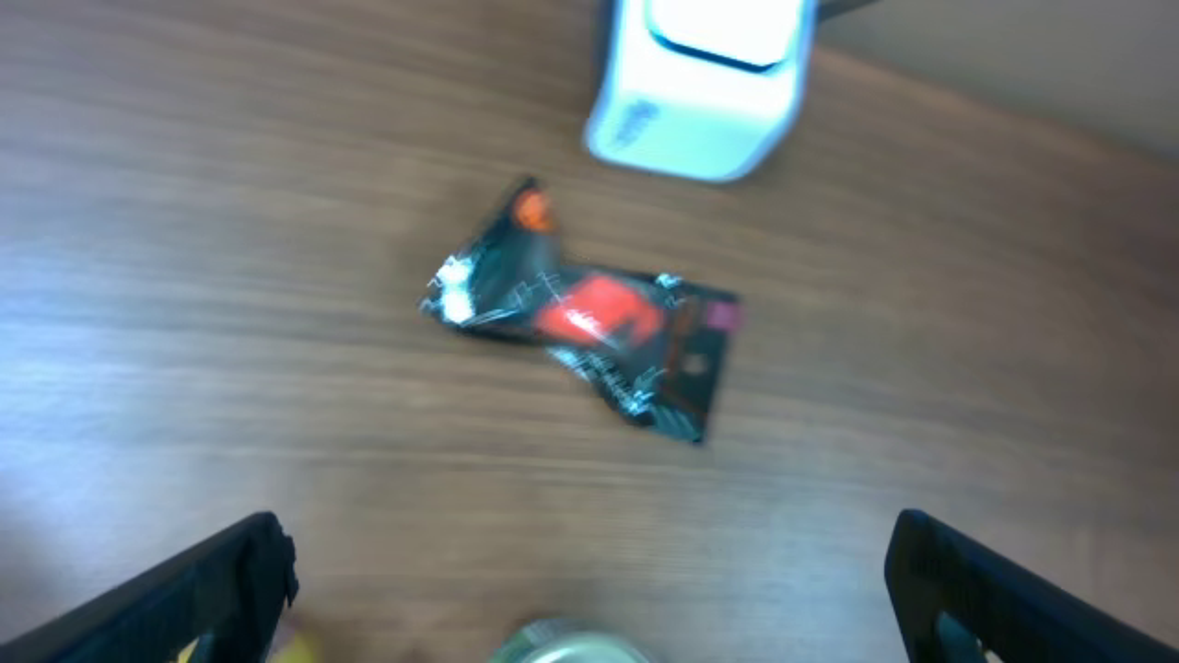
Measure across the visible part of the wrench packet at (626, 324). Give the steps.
True size ≈ 13.3 cm
Endpoints: (470, 241), (719, 374)
Size in pixels = √((719 - 470)² + (374 - 241)²) = 282 px
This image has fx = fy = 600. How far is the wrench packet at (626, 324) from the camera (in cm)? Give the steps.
Depth = focal length · true size / size in pixels = 600 · 13.3 / 282 = 28.3 cm
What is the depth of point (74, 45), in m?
0.249
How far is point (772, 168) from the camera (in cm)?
34.8
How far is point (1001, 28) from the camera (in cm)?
37.9
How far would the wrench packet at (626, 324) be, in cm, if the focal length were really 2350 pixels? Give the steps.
Depth = focal length · true size / size in pixels = 2350 · 13.3 / 282 = 110.8 cm
